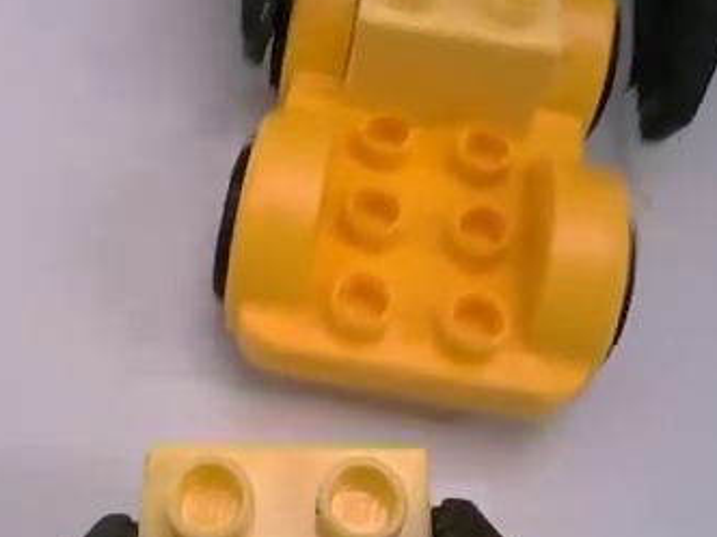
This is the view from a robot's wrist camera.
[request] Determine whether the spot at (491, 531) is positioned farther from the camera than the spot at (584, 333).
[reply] no
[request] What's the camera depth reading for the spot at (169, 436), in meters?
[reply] approximately 0.130 metres
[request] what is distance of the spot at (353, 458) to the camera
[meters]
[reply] approximately 0.095 metres
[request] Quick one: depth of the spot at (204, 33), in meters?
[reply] approximately 0.176 metres
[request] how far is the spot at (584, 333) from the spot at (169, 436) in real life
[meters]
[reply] approximately 0.064 metres
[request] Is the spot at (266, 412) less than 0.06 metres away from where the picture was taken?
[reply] no
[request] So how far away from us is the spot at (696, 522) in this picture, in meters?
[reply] approximately 0.135 metres
